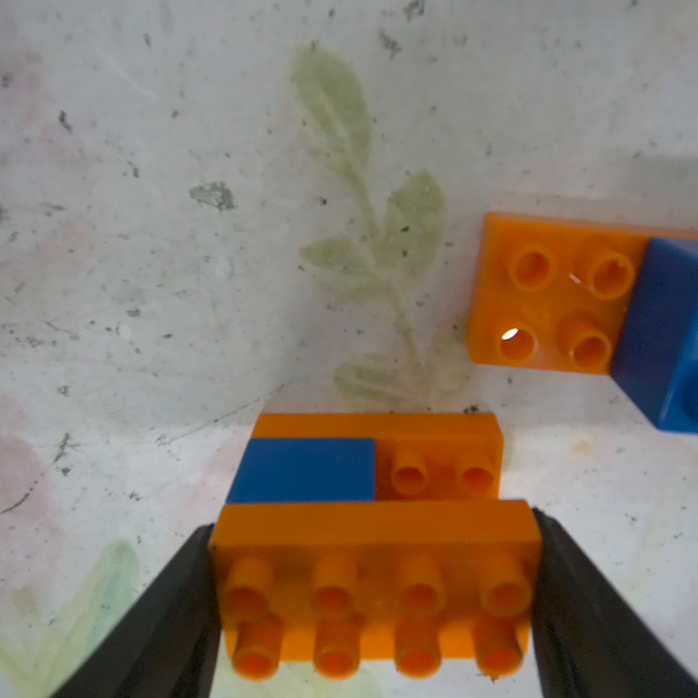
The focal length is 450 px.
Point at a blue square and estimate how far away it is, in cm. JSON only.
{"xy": [304, 470], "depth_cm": 10.0}
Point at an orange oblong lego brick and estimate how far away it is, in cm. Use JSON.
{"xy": [375, 598], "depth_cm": 8.4}
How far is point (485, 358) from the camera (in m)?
0.10
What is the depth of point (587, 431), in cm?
12.0
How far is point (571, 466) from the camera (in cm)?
12.4
